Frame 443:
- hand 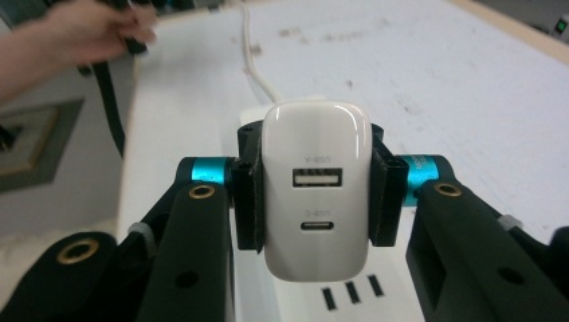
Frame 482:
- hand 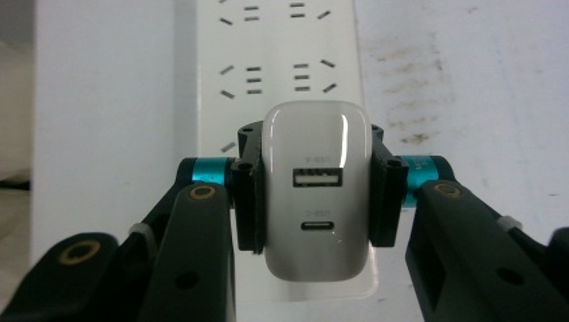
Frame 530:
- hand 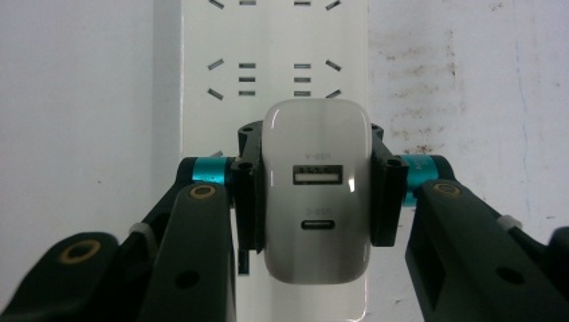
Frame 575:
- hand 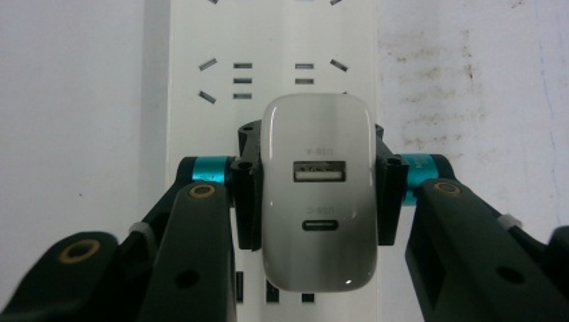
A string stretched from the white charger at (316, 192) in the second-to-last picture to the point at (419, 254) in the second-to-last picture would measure 3 cm.
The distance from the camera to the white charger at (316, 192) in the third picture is 9 cm.
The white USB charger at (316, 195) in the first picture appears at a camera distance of 9 cm.
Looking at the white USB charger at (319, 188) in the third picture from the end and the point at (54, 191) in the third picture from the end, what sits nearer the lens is the white USB charger at (319, 188) in the third picture from the end.
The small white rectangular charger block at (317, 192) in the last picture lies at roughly 9 cm from the camera.
